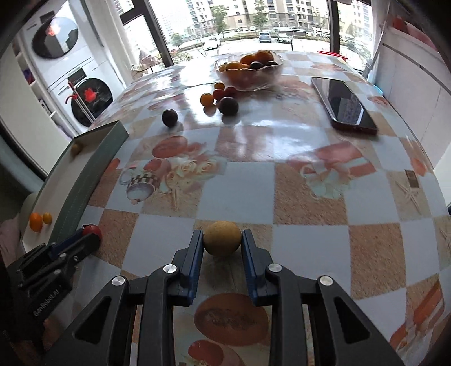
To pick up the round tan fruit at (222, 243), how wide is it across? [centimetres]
2.5 centimetres
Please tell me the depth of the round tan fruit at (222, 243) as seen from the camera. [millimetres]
107 millimetres
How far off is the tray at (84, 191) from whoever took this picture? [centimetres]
19.4 centimetres
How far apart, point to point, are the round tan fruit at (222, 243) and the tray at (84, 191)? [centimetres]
21.7 centimetres
